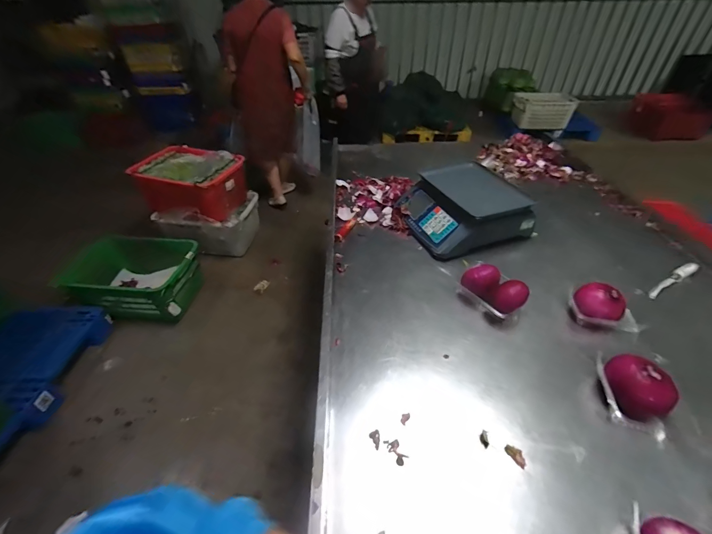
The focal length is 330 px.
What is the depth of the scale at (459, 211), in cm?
111.1
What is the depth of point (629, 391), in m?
0.580
